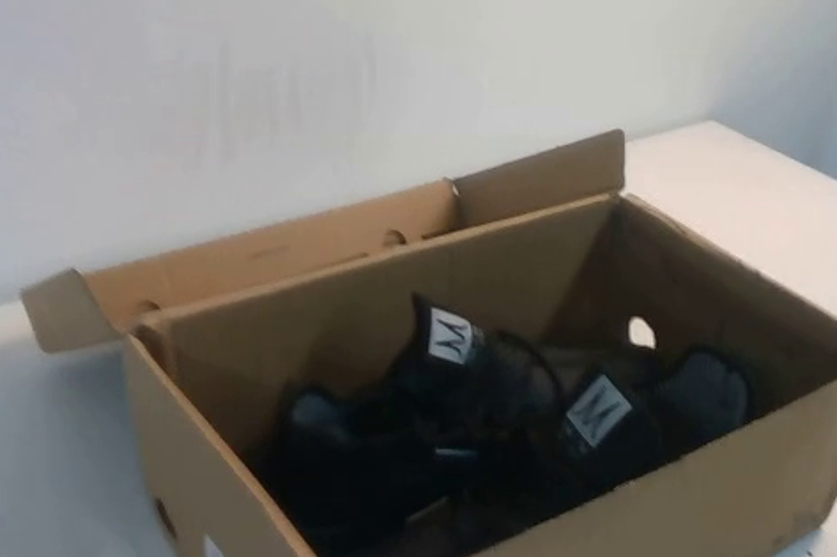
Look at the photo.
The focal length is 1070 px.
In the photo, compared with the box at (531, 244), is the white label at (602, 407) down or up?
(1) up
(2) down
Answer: 2
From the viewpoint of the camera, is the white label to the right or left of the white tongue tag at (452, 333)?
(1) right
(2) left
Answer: 1
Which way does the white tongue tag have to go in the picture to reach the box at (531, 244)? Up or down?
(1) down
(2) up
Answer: 2
